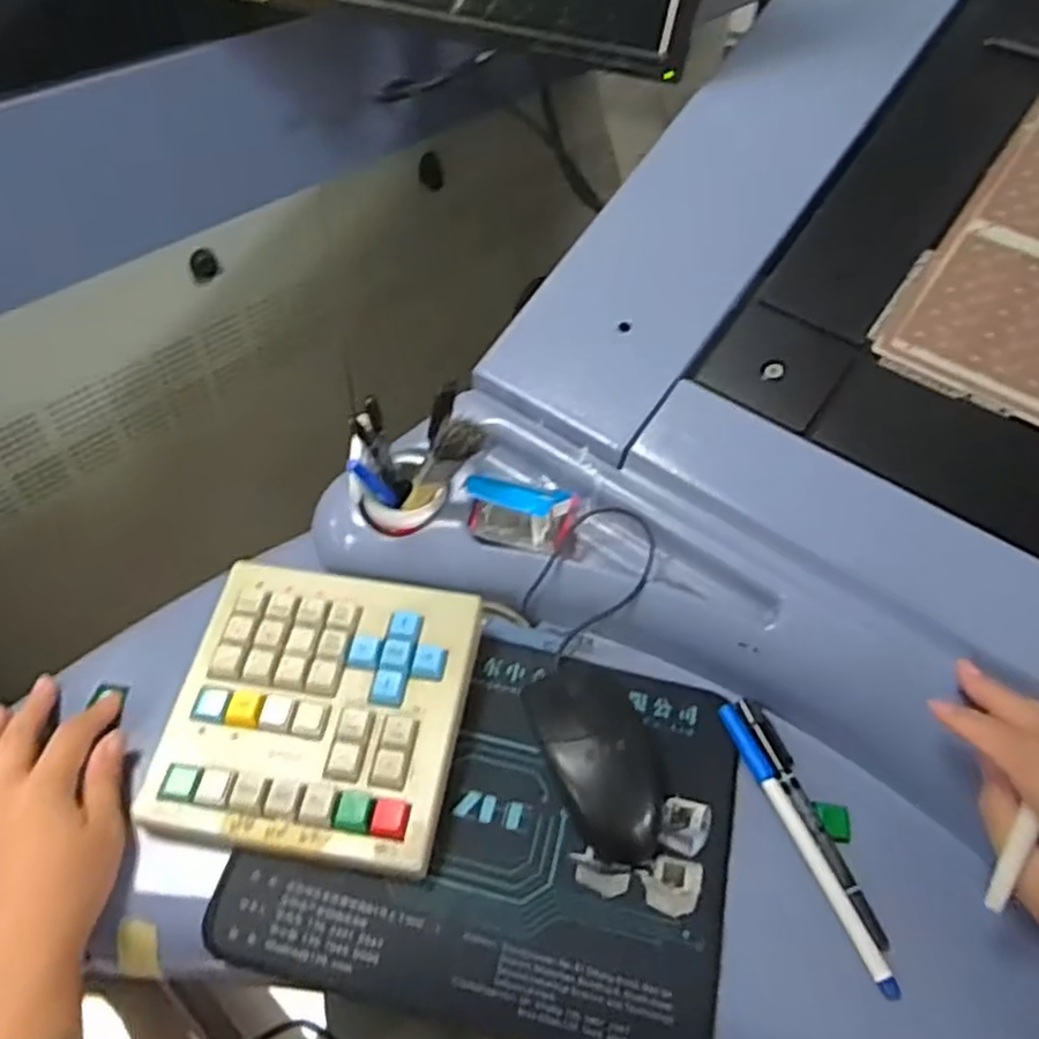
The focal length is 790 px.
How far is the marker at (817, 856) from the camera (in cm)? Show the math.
Opposite edges: (728, 702), (900, 992)
Real span across the line of sight ~ 18.4 cm
Span in the image = sqrt((900 - 728)**2 + (992 - 702)**2) = 337 px
Distance = focal length * real span / span in the image = 790 * 18.4 / 337 = 43.1 cm
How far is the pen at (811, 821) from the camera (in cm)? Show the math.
Opposite edges: (743, 698), (889, 947)
Real span across the line of sight ~ 16.0 cm
Span in the image = sqrt((889 - 743)**2 + (947 - 698)**2) = 289 px
Distance = focal length * real span / span in the image = 790 * 16.0 / 289 = 43.7 cm
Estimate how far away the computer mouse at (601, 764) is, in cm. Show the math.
Opposite edges: (558, 662), (648, 860)
Real span across the line of sight ~ 12.3 cm
Span in the image = sqrt((648 - 558)**2 + (860 - 662)**2) = 217 px
Distance = focal length * real span / span in the image = 790 * 12.3 / 217 = 44.8 cm
